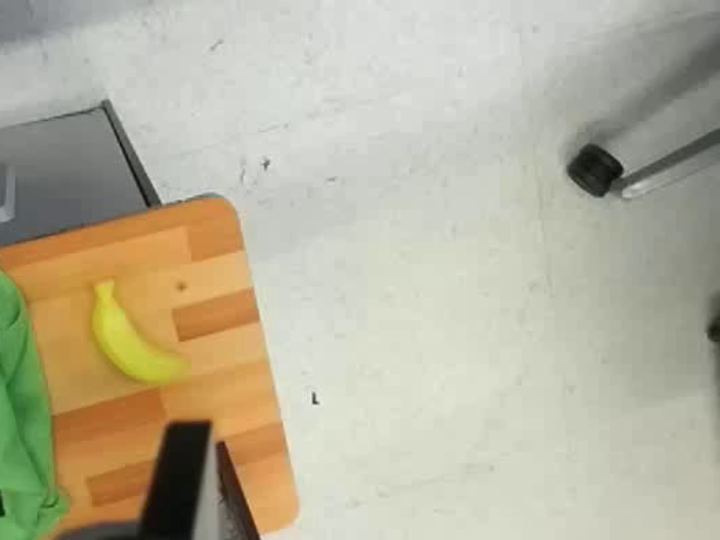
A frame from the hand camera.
Query: Find the yellow banana and give the pixel. Not visible? Then just say "skip".
Result: (130, 343)
Query: Given pixel (405, 270) and pixel (105, 8), return the one closer to the camera.
Result: Pixel (105, 8).
